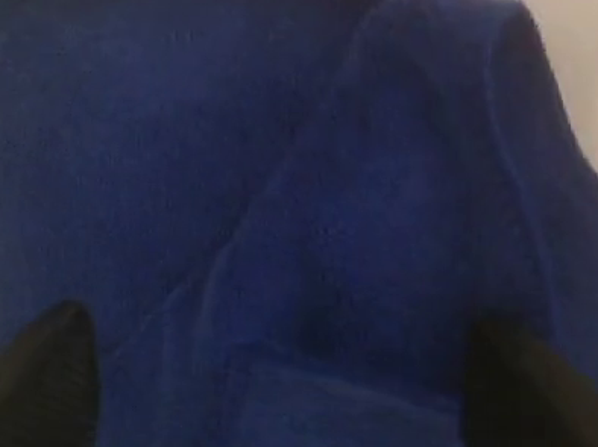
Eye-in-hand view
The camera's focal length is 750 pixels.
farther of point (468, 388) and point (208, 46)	Point (208, 46)
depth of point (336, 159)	17.9 cm
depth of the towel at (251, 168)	19.8 cm
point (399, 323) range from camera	17.5 cm
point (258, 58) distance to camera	19.8 cm
